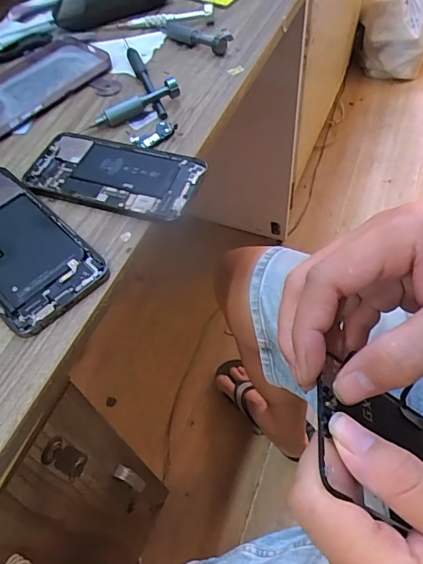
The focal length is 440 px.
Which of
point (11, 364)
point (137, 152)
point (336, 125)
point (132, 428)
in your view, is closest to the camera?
point (11, 364)

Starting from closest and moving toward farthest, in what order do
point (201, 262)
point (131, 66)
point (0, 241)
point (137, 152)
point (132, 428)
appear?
point (0, 241)
point (137, 152)
point (131, 66)
point (132, 428)
point (201, 262)

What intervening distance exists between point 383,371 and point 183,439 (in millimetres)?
867

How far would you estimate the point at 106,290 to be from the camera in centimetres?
30.9

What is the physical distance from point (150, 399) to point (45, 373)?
83.6cm

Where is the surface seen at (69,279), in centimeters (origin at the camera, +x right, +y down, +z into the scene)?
(-10.0, -0.2, 30.9)

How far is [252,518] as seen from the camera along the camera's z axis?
0.88 m

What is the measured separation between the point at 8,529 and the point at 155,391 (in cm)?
72.3

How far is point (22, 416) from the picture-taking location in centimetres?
26.3

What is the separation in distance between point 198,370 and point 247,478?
0.28 metres

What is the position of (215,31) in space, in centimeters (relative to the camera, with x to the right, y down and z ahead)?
(0.4, -26.9, 47.2)

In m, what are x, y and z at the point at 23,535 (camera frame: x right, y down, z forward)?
(-0.169, 0.227, 0.395)

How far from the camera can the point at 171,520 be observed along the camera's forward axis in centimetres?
87.3

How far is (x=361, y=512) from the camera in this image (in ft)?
0.57

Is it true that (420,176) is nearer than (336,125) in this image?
Yes

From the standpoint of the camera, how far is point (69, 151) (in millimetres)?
387

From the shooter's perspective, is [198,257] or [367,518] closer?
[367,518]

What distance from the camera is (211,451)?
95.0 centimetres

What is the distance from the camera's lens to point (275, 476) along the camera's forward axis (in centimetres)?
92.1

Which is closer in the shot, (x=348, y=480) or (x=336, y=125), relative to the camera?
(x=348, y=480)

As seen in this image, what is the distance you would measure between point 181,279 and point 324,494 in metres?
1.02

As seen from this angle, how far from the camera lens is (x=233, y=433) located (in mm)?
962

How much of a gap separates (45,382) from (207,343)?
87.6 cm
